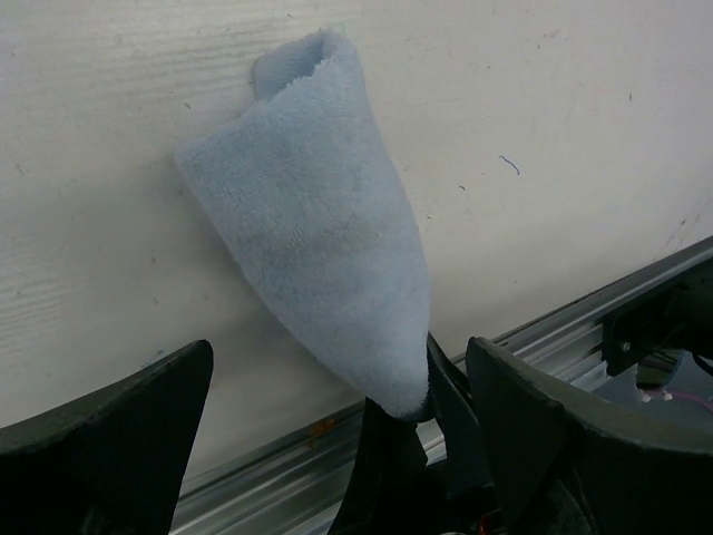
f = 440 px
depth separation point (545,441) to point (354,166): 9.2 centimetres
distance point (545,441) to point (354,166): 12.7 centimetres
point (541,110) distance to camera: 30.3 centimetres
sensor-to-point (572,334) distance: 39.1 centimetres
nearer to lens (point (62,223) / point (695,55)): point (62,223)
